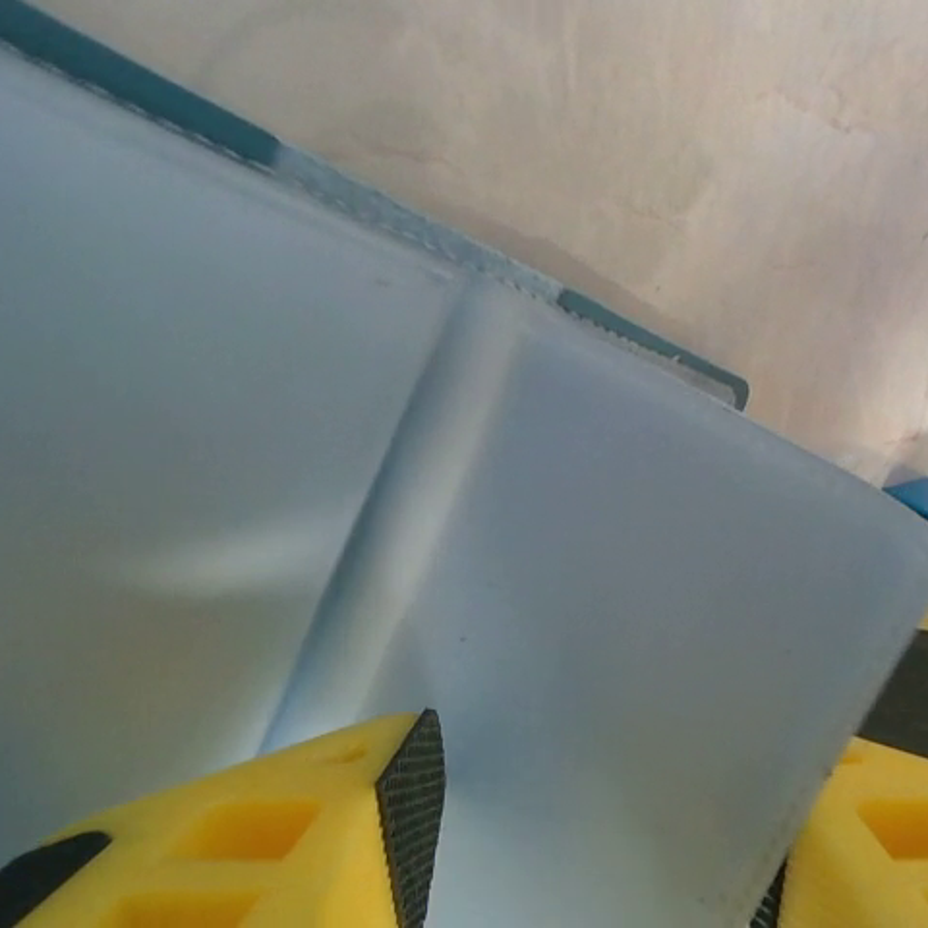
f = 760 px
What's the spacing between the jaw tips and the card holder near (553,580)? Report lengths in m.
0.026 m

